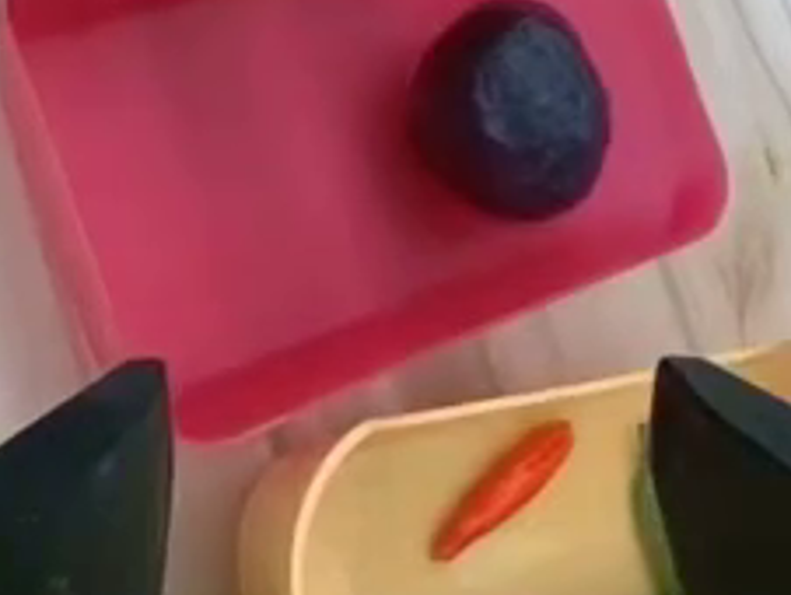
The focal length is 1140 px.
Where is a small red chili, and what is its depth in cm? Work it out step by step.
Position in the image: (509, 484)
Edges: (436, 559), (570, 425)
Size in pixels = √((570 − 436)² + (559 − 425)²) = 190 px
True size ≈ 6.0 cm
Distance = focal length × true size ÷ size in pixels = 1140 × 6.0 ÷ 190 = 36.0 cm
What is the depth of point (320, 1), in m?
0.361
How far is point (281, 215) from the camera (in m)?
0.346
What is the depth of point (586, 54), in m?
0.334
